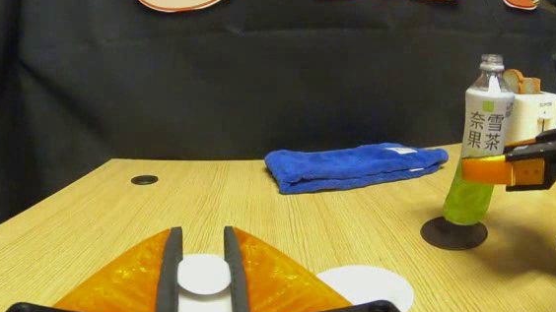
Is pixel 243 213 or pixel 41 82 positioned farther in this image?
pixel 41 82

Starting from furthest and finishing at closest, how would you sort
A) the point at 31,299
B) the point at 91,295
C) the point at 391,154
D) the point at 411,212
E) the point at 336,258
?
1. the point at 391,154
2. the point at 411,212
3. the point at 336,258
4. the point at 31,299
5. the point at 91,295

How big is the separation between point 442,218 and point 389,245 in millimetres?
112

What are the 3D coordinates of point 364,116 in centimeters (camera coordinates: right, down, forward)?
(20.1, -9.4, 70.6)

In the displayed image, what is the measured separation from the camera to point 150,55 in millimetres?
653

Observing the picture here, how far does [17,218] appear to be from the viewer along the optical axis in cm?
37.1

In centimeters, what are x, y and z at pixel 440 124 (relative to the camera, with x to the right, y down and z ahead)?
(40.8, -6.5, 71.2)

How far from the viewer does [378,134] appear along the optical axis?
0.725m

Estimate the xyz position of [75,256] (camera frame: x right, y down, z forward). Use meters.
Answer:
(-0.239, 0.160, 0.322)

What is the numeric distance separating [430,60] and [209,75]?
1.689 feet

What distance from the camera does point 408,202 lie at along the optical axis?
514mm

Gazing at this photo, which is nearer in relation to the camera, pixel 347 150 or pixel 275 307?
pixel 275 307

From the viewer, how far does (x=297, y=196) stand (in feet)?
1.894

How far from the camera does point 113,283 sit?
0.303 ft

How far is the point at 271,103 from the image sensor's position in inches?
27.58

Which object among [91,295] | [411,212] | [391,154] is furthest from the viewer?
[391,154]

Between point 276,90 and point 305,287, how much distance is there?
624 millimetres

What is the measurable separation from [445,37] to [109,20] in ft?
2.654

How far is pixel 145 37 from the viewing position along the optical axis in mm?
637

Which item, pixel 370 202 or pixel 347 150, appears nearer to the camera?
pixel 370 202

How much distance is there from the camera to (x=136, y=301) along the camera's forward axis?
0.279ft

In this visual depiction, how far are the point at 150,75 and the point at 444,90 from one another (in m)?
0.703

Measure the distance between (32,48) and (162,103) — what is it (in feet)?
1.398
